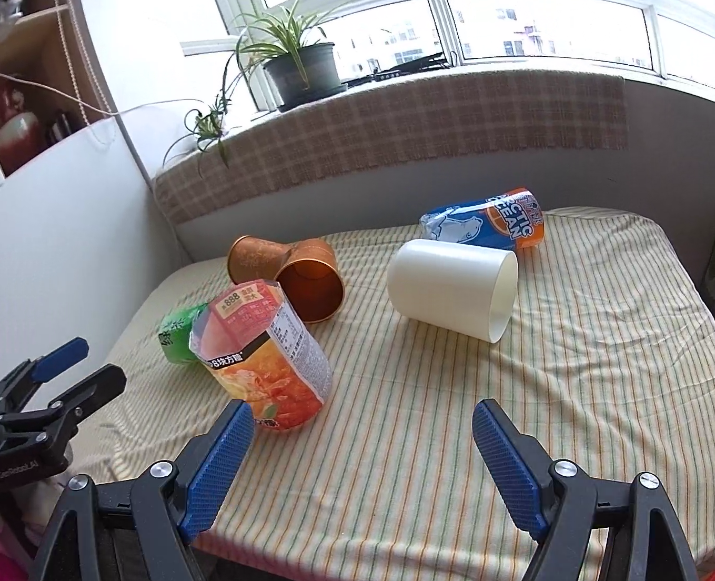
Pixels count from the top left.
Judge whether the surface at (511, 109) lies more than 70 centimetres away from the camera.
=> No
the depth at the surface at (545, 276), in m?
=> Approx. 0.283 metres
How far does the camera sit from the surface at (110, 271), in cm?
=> Approx. 52.1 centimetres
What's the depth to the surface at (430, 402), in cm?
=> Approx. 22.4 centimetres
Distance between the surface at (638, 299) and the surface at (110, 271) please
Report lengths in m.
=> Approx. 0.823 metres
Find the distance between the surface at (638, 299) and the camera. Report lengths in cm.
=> Approx. 21.6 centimetres
